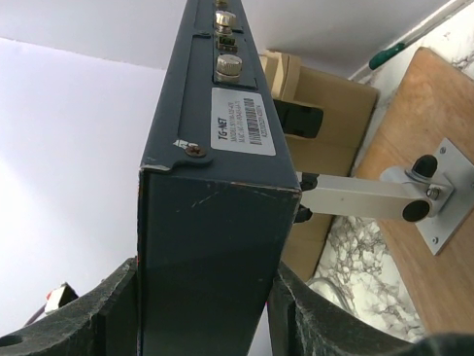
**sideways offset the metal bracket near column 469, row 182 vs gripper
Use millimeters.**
For the metal bracket near column 469, row 182: 261 millimeters to the right.

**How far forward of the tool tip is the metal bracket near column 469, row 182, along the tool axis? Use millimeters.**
196 millimeters forward.

